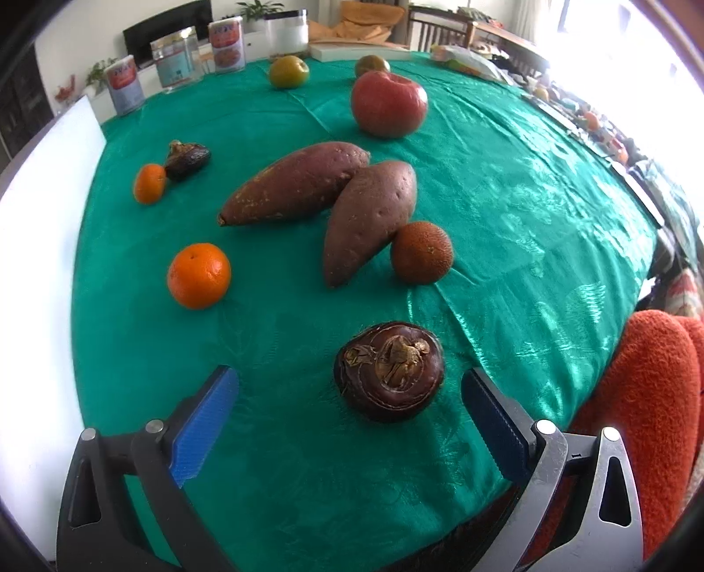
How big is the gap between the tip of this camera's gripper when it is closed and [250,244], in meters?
0.085

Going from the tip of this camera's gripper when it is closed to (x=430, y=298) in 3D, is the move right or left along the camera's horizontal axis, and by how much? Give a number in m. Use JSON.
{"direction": "right", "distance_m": 0.043}

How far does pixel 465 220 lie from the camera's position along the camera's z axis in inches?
6.57

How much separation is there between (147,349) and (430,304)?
153mm

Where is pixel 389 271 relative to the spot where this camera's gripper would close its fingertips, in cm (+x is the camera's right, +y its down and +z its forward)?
(2.2, -4.5, 1.3)

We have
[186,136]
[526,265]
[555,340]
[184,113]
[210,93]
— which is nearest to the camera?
[555,340]

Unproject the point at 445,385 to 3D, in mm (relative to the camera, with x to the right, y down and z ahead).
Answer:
(45, 44, 115)

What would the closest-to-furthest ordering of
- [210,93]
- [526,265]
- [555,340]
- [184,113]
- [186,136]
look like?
[555,340]
[526,265]
[186,136]
[184,113]
[210,93]

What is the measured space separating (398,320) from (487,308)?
0.052 meters

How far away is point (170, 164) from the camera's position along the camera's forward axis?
160 millimetres

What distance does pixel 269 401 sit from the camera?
0.108 m

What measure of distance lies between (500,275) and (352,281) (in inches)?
3.55

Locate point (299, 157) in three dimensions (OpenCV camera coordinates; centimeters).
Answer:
(-2.7, -7.3, 13.5)

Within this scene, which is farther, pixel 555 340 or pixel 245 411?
pixel 555 340

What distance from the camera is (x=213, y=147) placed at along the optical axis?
204mm

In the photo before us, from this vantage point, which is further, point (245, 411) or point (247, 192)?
point (247, 192)

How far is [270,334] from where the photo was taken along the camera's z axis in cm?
12.3

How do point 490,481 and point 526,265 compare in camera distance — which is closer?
point 490,481

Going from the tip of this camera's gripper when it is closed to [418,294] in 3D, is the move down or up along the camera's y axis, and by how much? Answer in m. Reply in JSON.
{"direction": "up", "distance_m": 0.033}

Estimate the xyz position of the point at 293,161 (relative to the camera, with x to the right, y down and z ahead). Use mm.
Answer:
(-30, -71, 135)

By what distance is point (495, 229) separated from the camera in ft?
0.542

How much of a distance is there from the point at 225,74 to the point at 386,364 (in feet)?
1.851

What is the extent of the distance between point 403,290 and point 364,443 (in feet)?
0.253

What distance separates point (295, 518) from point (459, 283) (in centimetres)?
14.3

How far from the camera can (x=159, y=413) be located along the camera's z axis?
0.098 m

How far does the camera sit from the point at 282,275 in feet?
0.456

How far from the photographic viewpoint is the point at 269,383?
0.367 ft
